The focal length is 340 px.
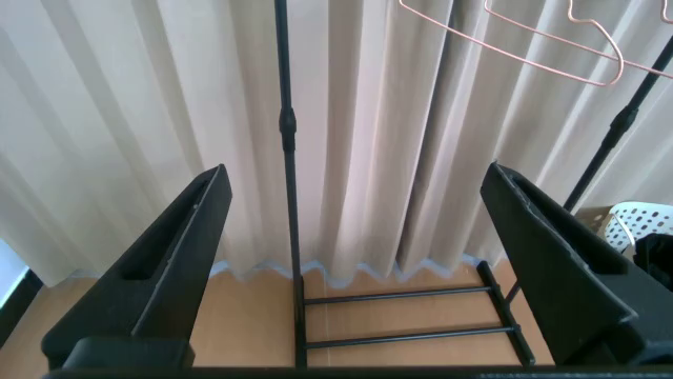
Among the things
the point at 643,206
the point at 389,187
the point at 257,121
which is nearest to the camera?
the point at 257,121

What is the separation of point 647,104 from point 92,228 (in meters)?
1.760

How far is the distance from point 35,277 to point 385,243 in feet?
4.436

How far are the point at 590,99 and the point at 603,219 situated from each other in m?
0.548

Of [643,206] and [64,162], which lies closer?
[64,162]

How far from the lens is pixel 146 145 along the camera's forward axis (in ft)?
3.113

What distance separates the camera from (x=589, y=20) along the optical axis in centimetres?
78.9

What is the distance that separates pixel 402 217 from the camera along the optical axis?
1.147 metres

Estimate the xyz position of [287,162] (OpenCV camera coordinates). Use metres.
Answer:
(-0.099, -0.056, 0.746)

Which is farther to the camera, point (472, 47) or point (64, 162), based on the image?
point (64, 162)

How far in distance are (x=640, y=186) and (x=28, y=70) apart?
1.861m

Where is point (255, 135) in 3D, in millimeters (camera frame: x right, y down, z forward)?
(-220, -150, 972)

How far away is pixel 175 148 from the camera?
967 millimetres

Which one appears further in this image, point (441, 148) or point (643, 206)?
point (643, 206)

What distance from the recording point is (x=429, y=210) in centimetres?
117.1

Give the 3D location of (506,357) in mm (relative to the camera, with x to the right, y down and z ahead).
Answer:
(590, 576, 1169)

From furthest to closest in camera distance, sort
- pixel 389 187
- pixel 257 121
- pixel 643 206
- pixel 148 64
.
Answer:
pixel 643 206 → pixel 389 187 → pixel 257 121 → pixel 148 64

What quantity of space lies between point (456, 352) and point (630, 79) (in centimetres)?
96.9

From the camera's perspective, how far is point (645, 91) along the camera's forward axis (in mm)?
707

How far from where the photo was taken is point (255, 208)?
1.184 metres

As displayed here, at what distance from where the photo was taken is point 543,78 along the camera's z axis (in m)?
0.925

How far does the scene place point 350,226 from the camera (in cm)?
119.0

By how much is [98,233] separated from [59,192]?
0.207 m
